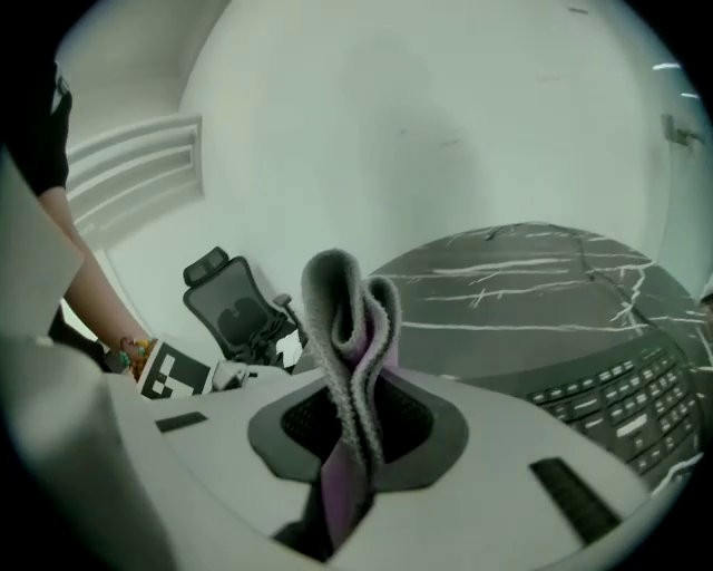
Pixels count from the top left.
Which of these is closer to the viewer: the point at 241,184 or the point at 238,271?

the point at 241,184

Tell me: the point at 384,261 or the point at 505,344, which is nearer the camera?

the point at 505,344

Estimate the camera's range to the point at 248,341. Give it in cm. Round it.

approx. 96 cm

